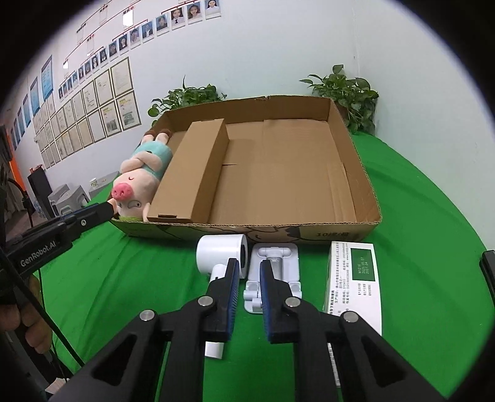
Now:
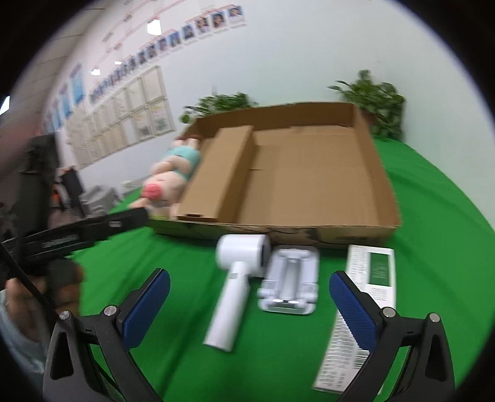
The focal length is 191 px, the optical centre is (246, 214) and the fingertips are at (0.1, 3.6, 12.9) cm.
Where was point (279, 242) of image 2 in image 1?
[258, 240]
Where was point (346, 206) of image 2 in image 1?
[323, 201]
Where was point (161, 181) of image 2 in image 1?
[131, 180]
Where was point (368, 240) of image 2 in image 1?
[349, 236]
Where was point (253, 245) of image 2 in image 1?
[234, 247]
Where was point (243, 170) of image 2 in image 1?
[217, 166]
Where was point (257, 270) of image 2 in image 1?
[240, 272]
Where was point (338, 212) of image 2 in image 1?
[316, 208]
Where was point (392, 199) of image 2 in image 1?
[372, 196]
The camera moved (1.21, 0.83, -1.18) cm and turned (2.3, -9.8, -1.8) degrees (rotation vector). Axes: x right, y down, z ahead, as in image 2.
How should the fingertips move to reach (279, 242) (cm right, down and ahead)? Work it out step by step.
In image 1: (258, 240)
Lens distortion: too large to triangulate
Depth: about 24.5 cm
Right of the camera = (x - centre x) * depth / focal length = (279 - 246) * 24.5 / 191 = 4.2 cm
Down from the camera = (y - centre y) * depth / focal length = (242 - 214) * 24.5 / 191 = 3.6 cm
Offset = (right, down, depth) - fingertips = (4.2, 3.6, 24.5) - (0.1, 3.6, 12.9) = (4.1, 0.0, 11.6) cm
Between the fingers? no
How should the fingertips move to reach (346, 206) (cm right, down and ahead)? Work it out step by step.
In image 1: (323, 201)
Lens distortion: too large to triangulate
Depth: about 27.4 cm
Right of the camera: about 15.8 cm
Down from the camera: about -1.3 cm
Offset = (right, down, depth) - fingertips = (15.8, -1.3, 27.4) - (0.1, 3.6, 12.9) = (15.7, -4.9, 14.5) cm
Between the fingers? no
